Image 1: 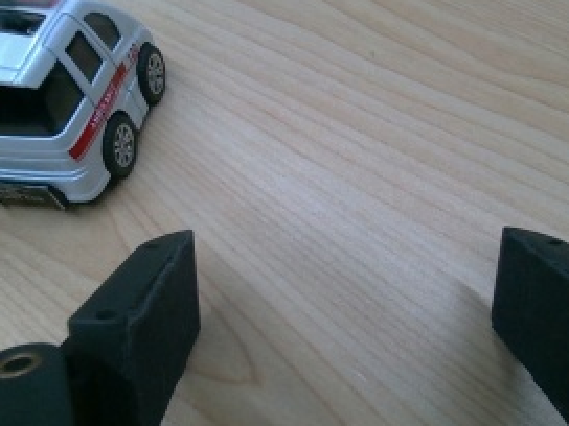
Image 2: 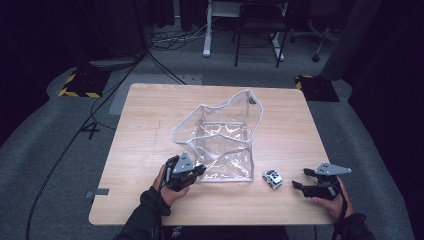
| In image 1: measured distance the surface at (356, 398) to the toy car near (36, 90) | 3.8 inches |
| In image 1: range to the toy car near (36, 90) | 4.1 inches |
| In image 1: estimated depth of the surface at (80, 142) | 4.3 inches |
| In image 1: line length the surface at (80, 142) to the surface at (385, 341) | 3.3 inches |
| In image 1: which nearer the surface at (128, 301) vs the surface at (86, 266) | the surface at (128, 301) |
